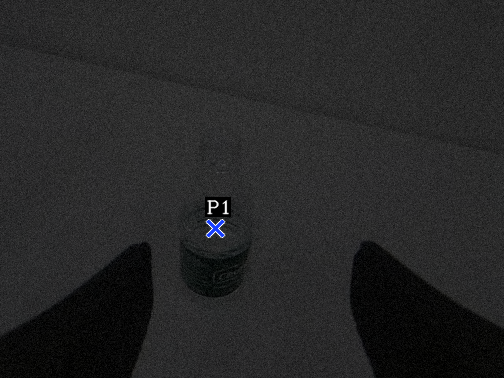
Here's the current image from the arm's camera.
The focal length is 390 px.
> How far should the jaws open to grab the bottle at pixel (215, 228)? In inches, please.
2.2 inches
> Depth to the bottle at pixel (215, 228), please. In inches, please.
11.6 inches
